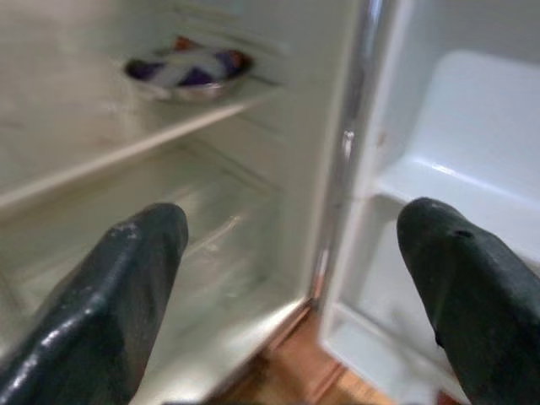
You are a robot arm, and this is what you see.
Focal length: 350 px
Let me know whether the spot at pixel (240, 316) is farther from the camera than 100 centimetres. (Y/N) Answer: N
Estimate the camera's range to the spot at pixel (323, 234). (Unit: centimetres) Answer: around 60.8 centimetres
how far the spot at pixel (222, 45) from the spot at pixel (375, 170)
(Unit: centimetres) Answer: around 30.2 centimetres
